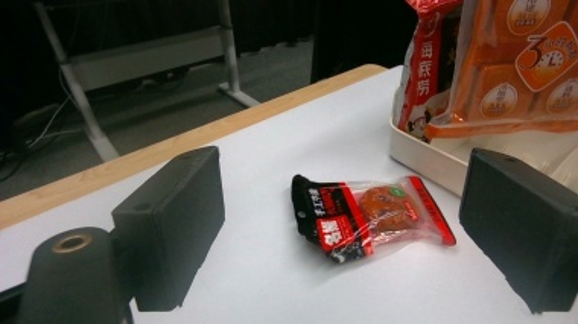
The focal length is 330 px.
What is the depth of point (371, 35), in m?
1.46
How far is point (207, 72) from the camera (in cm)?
225.3
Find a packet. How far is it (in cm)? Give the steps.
Location: (365, 218)
Edge pixels: (295, 219), (443, 219)
Size in pixels = 443 - 295 = 148 px
Physical size ≈ 14.9 cm
Depth = focal length × physical size / size in pixels = 330 × 14.9 / 148 = 33.2 cm
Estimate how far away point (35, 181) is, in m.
1.35
